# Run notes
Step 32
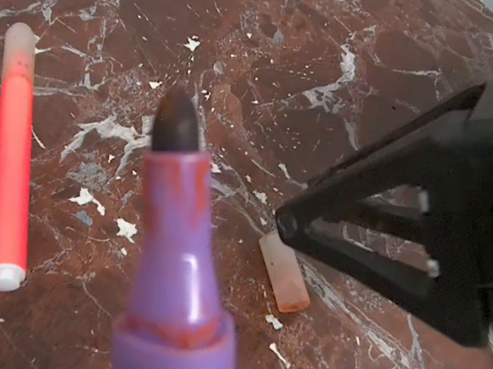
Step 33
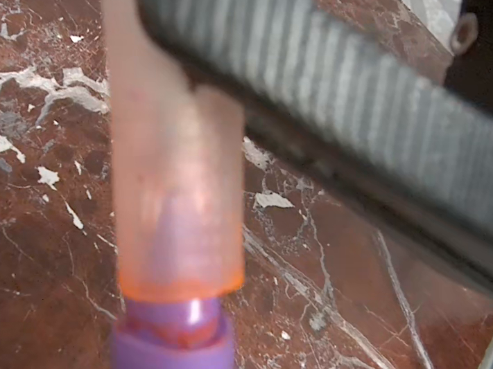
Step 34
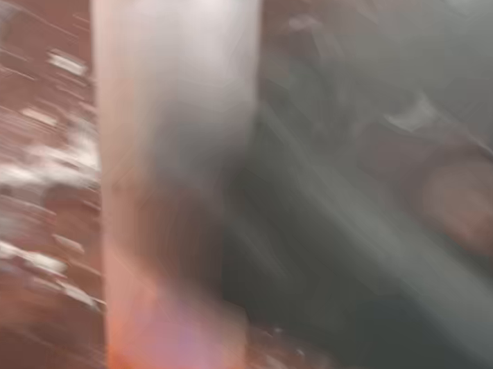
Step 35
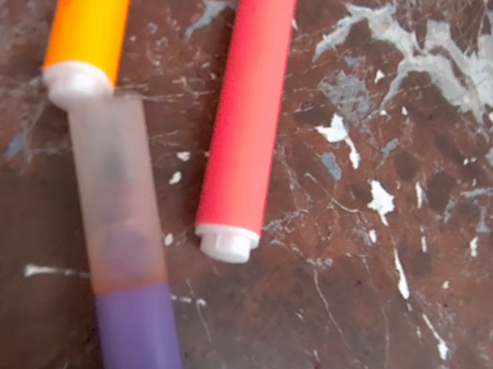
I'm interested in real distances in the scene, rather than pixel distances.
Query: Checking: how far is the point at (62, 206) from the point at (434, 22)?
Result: 6 inches
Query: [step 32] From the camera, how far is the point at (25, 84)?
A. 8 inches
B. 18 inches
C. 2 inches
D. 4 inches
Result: A
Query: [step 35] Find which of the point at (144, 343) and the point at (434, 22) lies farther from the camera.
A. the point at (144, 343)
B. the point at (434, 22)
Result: B
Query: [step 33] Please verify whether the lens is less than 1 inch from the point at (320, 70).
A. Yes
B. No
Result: B
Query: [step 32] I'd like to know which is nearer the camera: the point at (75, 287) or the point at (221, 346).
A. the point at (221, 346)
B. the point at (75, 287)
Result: A
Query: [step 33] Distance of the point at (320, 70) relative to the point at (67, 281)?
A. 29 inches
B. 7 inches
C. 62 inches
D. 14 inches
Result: B
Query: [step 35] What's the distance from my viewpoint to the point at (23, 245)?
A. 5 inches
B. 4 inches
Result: B
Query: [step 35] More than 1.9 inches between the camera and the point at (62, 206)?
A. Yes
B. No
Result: A
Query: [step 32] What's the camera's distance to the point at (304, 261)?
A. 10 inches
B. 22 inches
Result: A
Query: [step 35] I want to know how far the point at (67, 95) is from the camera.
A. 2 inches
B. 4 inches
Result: B
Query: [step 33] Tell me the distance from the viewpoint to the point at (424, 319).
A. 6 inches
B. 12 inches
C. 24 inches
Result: B
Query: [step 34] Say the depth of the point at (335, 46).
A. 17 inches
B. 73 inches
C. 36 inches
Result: A
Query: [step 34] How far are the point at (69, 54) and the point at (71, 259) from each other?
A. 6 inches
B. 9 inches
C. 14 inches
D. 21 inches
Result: A
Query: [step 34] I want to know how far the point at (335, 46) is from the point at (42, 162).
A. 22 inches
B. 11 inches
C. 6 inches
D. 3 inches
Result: B
